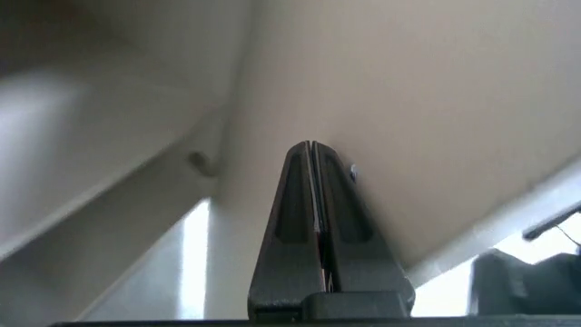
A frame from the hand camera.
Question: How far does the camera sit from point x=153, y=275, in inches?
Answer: 27 in

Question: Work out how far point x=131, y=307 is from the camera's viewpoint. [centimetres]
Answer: 62 cm

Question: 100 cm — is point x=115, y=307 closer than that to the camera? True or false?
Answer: True

